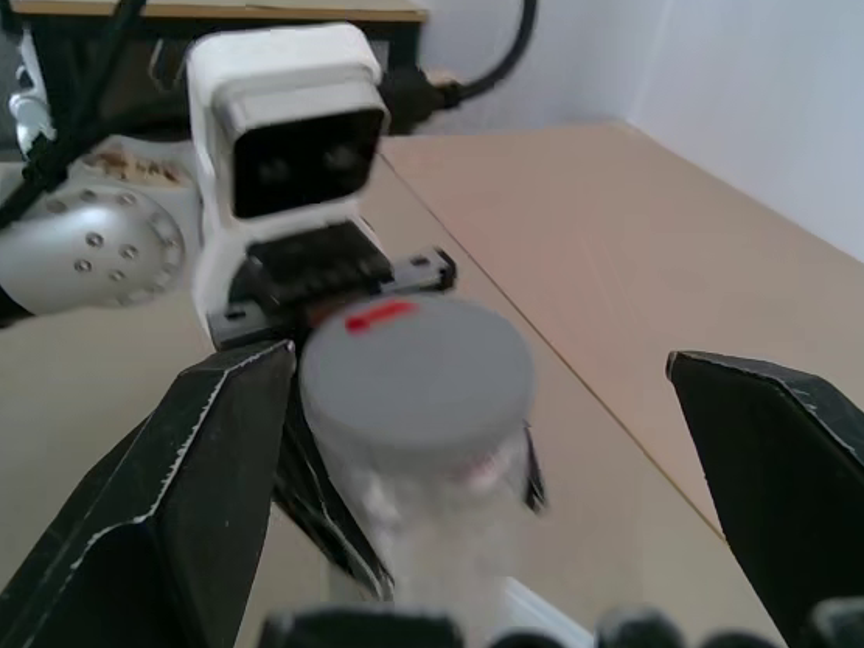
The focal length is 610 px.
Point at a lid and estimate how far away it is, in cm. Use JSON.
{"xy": [415, 381], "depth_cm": 12.5}
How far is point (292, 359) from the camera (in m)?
0.104
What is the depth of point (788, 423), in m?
0.073
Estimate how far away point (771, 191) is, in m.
0.732
